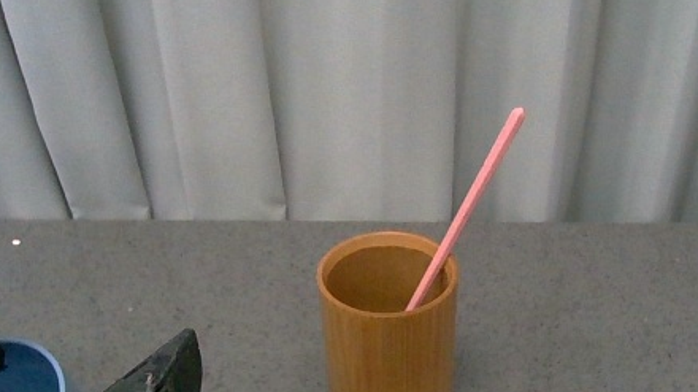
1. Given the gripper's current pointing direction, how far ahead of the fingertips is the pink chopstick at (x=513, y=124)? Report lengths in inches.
approximately 10.0 in
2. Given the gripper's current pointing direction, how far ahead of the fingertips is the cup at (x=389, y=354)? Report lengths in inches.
approximately 7.2 in
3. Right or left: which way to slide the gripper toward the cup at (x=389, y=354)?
left
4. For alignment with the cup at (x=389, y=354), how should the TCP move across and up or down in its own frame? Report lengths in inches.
0.5 in left; 6.9 in down
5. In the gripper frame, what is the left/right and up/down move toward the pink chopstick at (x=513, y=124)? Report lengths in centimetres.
5.7 cm right; 6.8 cm down
